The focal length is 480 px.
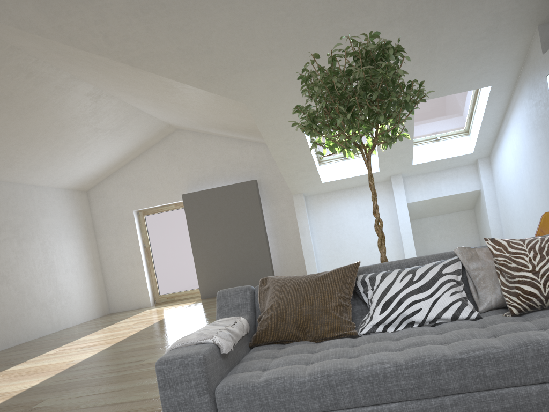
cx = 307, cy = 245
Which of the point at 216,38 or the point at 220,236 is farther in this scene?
the point at 220,236

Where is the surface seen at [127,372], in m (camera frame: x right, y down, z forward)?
(-1.60, 1.12, 4.23)

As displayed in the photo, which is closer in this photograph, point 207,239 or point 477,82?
point 477,82

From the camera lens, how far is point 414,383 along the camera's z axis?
65.2 inches

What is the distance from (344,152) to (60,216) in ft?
27.4

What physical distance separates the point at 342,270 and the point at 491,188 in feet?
22.9

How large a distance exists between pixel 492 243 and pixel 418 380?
0.83 m

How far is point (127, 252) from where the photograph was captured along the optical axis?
10.5 m

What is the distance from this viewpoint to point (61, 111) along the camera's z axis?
725 centimetres

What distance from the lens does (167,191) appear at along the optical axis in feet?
33.9

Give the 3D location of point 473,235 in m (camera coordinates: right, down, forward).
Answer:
(3.34, -0.21, 9.55)

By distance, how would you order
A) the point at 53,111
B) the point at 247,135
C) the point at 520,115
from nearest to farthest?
the point at 520,115 < the point at 53,111 < the point at 247,135

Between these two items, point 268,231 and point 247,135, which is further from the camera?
point 268,231

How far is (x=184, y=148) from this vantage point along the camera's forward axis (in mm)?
10261

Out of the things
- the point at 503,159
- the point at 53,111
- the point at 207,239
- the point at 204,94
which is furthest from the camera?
the point at 207,239

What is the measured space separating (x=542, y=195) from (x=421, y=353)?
5.56 m

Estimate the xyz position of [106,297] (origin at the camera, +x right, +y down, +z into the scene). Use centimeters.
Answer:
(-448, 116, 1062)

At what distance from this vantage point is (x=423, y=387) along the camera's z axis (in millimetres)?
1653

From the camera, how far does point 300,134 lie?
713cm

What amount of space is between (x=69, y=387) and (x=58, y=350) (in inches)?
105

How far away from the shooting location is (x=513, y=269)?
2.04 meters

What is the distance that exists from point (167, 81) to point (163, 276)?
225 inches

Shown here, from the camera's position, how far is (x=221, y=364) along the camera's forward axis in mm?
1915
